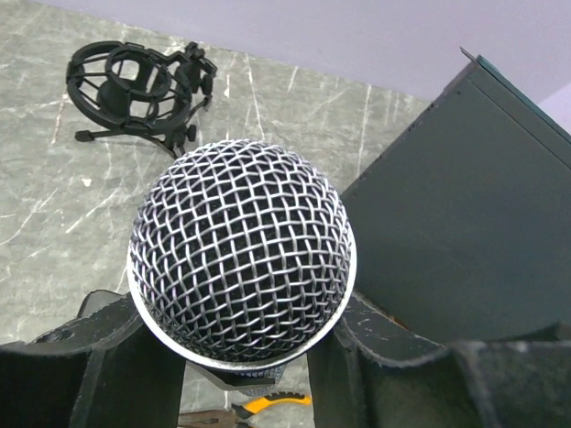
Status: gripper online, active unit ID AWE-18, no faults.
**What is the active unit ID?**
The active unit ID is AWE-18.

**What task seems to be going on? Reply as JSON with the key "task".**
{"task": "holding or moving a microphone with the gripper"}

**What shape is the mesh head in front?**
Rounded, like a ball

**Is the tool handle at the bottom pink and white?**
No, the tool handle at the bottom is yellow-orange and black.

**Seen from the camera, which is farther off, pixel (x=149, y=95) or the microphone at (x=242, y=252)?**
pixel (x=149, y=95)

